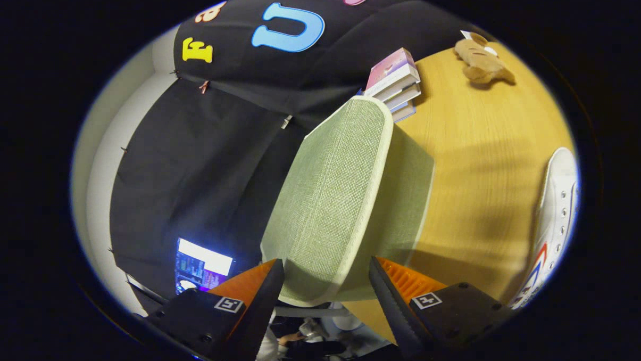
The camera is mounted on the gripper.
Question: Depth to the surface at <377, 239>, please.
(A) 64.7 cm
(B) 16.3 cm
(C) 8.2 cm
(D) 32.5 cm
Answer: (B) 16.3 cm

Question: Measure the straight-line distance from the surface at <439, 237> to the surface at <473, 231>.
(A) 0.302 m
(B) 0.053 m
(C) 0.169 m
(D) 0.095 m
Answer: (B) 0.053 m

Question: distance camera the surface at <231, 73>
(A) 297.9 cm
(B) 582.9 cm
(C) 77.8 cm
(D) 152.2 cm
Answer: (C) 77.8 cm

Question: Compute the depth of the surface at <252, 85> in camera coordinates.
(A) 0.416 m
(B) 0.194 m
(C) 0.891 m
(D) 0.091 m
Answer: (C) 0.891 m

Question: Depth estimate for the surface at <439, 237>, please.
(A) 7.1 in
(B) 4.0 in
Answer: (A) 7.1 in

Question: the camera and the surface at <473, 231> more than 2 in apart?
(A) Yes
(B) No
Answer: (A) Yes

